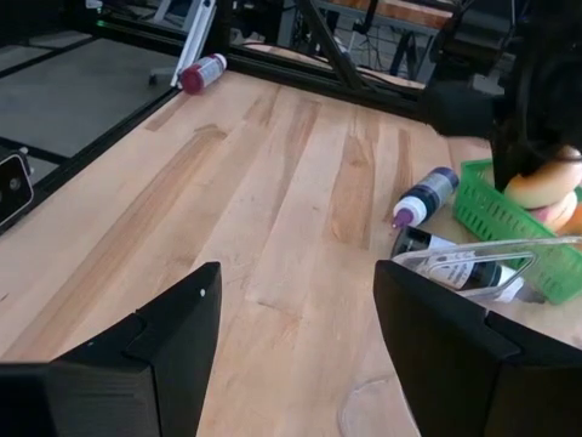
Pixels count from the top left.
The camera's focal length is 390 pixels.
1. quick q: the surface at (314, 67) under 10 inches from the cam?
No
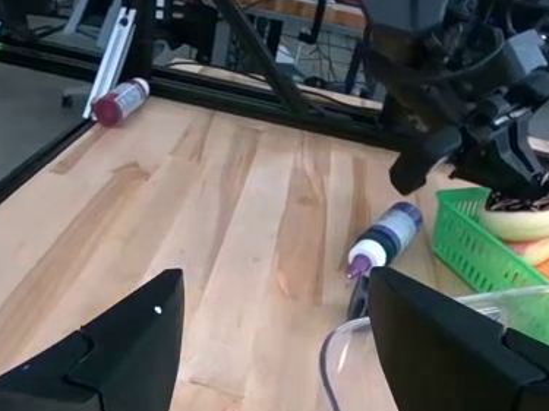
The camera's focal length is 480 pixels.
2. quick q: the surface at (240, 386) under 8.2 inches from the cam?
No
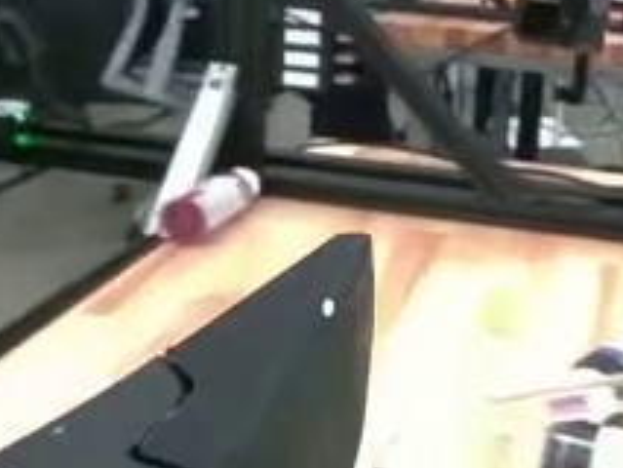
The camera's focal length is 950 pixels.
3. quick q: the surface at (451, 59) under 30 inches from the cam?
No
